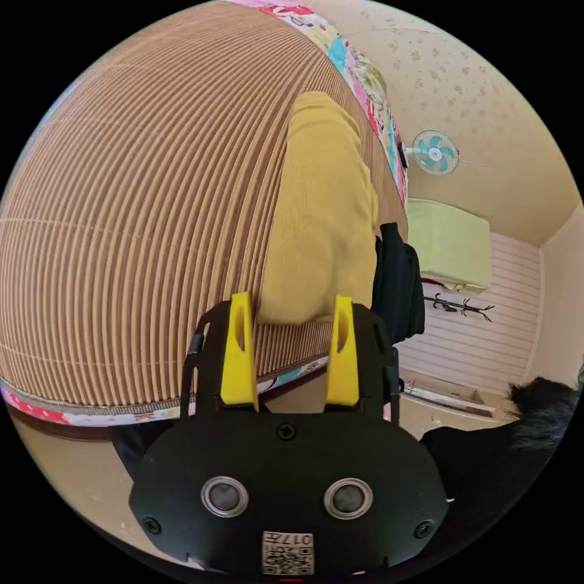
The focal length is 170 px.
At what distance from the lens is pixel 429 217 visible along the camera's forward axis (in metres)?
1.91

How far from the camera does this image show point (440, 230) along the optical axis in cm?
185.9

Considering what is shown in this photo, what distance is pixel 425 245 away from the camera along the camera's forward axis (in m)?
2.03

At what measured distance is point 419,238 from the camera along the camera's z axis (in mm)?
2063

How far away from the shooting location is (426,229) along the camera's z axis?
197.6 centimetres

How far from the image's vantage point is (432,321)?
2.31 metres

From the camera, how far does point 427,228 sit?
6.441ft
